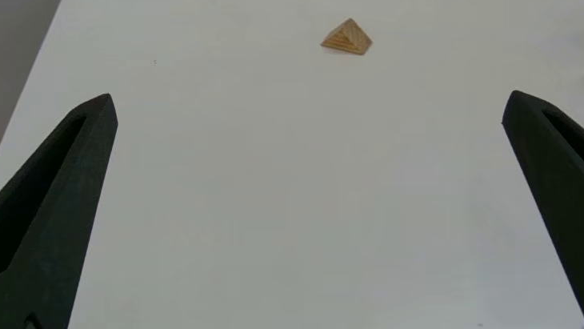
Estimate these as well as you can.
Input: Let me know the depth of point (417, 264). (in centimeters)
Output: The distance from the camera to point (417, 264) is 35.6 cm.
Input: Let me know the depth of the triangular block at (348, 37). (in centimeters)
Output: The distance from the camera to the triangular block at (348, 37) is 50.8 cm.
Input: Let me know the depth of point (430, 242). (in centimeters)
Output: The distance from the camera to point (430, 242) is 36.7 cm.
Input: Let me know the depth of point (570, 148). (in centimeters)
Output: The distance from the camera to point (570, 148) is 10.1 cm.
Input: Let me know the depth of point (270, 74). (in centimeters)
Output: The distance from the camera to point (270, 74) is 50.6 cm.
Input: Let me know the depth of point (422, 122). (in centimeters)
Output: The distance from the camera to point (422, 122) is 44.3 cm.
